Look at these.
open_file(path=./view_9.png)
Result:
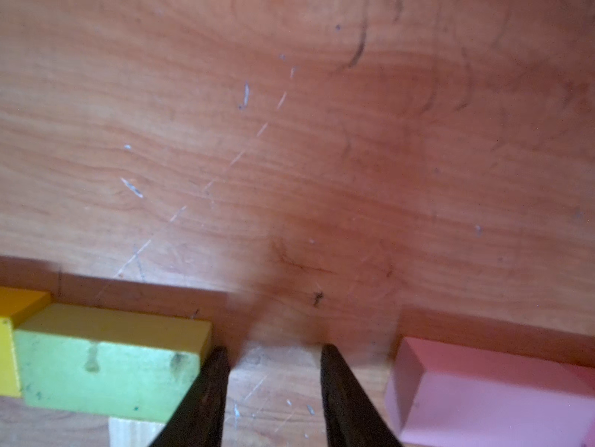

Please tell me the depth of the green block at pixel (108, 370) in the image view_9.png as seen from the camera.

7.9 cm.

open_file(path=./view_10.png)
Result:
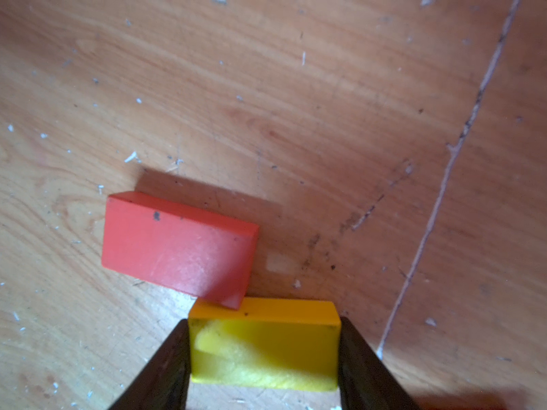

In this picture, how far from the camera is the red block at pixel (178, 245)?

8.9 cm.

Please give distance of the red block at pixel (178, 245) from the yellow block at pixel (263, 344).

4.7 cm.

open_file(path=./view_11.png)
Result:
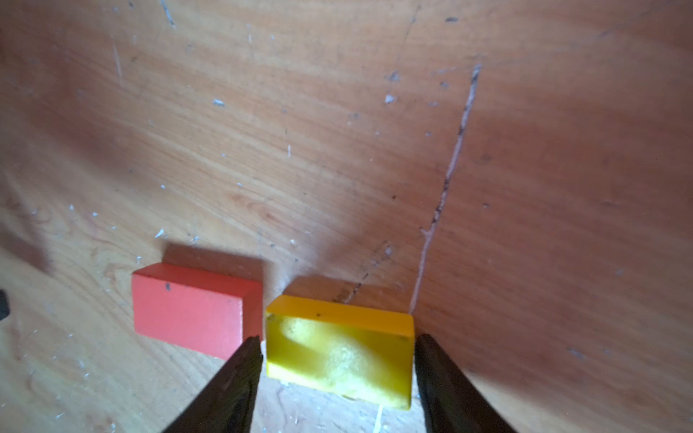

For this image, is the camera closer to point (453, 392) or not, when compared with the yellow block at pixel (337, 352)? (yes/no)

Yes.

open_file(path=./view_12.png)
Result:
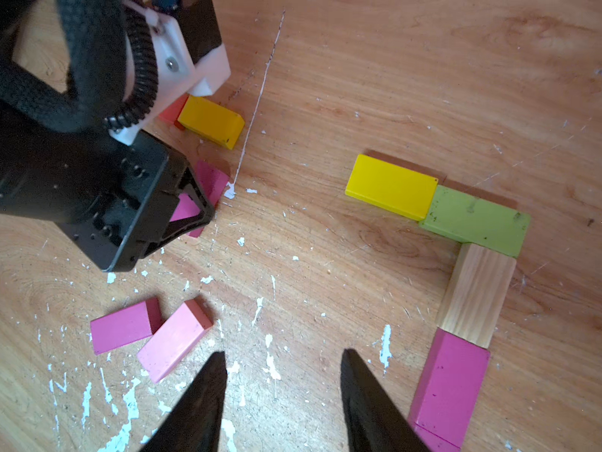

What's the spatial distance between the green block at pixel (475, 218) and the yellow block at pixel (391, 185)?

6.0 cm.

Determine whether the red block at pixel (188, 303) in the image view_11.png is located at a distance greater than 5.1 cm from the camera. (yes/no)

Yes.

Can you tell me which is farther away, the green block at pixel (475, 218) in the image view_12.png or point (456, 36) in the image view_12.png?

Point (456, 36) in the image view_12.png.

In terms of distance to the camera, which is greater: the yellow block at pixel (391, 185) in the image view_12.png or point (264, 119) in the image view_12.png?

Point (264, 119) in the image view_12.png.

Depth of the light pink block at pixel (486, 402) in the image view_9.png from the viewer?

8.8 cm.

